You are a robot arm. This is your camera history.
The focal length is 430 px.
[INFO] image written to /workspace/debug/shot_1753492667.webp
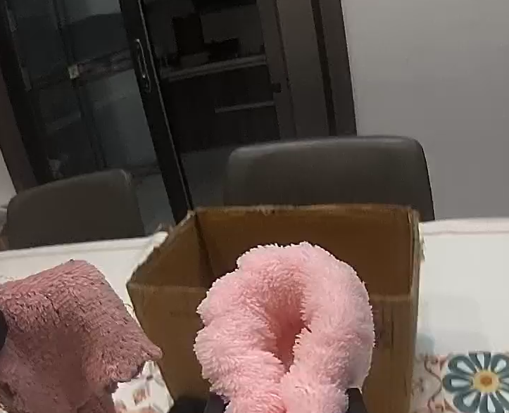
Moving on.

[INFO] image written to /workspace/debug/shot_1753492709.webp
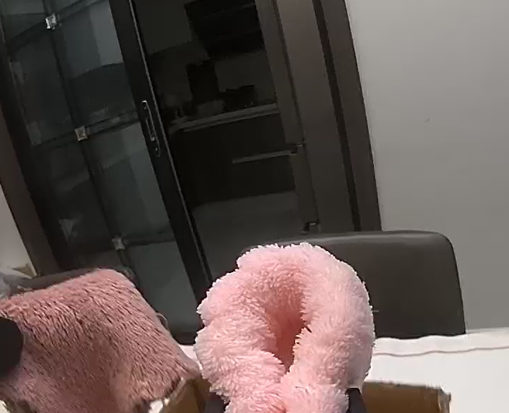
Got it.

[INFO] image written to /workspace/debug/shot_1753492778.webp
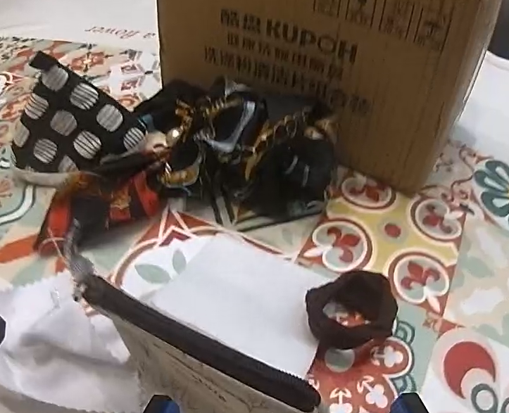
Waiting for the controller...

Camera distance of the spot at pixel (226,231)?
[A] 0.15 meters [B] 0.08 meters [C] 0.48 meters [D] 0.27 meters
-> D
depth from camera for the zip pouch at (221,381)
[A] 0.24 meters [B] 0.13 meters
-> B
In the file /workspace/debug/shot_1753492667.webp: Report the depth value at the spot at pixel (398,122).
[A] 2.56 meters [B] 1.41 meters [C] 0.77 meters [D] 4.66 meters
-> B
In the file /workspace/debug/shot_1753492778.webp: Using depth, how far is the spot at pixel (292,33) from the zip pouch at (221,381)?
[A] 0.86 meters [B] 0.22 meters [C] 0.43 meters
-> B
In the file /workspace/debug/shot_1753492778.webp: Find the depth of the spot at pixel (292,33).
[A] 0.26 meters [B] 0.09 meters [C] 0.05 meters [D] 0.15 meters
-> A
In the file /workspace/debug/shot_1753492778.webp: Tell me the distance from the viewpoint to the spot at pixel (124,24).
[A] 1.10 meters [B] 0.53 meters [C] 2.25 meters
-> B
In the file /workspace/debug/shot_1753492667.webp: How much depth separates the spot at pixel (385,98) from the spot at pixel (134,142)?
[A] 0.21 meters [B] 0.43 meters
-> B
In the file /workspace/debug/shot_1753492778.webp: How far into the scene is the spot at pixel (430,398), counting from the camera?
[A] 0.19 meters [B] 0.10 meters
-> A
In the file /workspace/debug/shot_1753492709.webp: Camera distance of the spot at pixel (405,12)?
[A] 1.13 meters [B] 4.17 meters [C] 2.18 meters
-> A
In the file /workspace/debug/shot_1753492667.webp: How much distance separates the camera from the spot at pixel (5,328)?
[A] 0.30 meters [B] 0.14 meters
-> B
